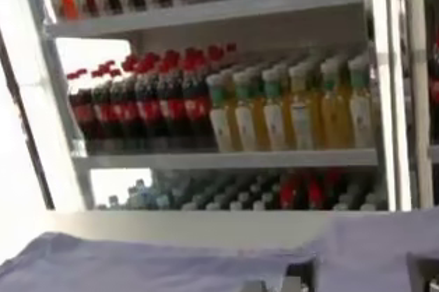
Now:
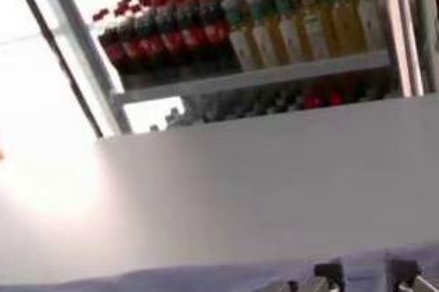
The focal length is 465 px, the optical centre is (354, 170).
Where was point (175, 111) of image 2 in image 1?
[140, 183]
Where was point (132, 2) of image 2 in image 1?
[114, 65]
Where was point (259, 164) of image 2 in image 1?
[207, 277]
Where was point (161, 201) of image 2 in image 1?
out of view
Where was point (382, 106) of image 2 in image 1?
[367, 220]
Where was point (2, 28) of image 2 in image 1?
out of view
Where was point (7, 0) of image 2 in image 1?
out of view
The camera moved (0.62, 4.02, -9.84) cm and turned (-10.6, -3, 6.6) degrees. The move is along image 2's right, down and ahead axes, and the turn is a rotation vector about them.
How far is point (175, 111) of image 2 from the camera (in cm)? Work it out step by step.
In image 1: (140, 183)
Lens distortion: small
Corrected for the turn = (140, 183) rotated by (10.6, 3, -6.6) degrees = (165, 120)
Shift in x = 165 - 175 = -10 px
Pixels from centre = 165 - 354 = -189 px
Depth = (focal length · move right - pixels from centre · move ahead) / shift = (465 · 0.62 - (-189) · (-9.84)) / (-10) = (288.3 - 1859.76) / (-10) = -1571.46 / (-10) = 157.1 cm
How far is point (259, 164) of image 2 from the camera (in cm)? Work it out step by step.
In image 1: (207, 277)
Lens distortion: small
Corrected for the turn = (207, 277) rotated by (10.6, 3, -6.6) degrees = (245, 202)
Shift in y = 202 - 164 = 38 px
Pixels from centre = 202 - 170 = 32 px
Depth = (focal length · move down - pixels from centre · move ahead) / shift = (465 · 4.02 - 32 · (-9.84)) / 38 = (1869.3 - (-314.88)) / 38 = 2184.18 / 38 = 57.5 cm
